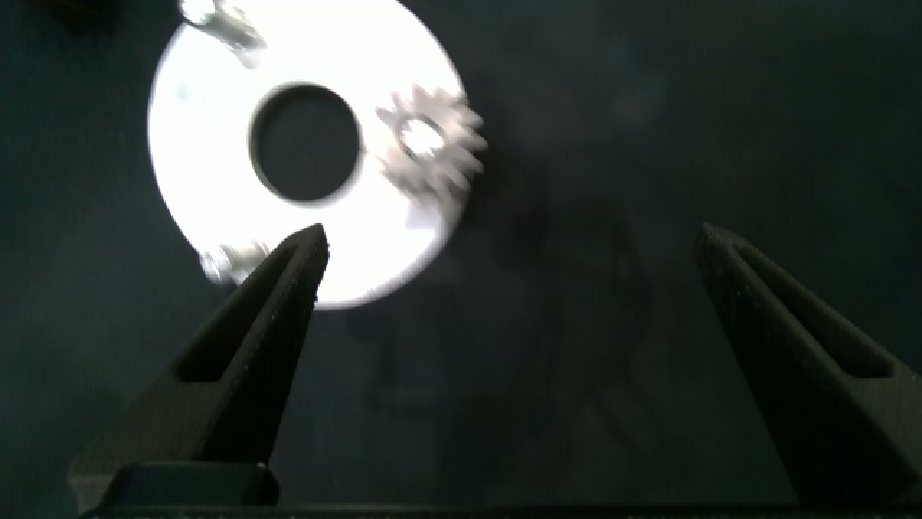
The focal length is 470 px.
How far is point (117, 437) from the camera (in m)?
0.066
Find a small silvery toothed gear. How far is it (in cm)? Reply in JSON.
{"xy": [430, 160], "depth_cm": 17.6}
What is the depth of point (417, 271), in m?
0.204
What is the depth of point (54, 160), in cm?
20.7
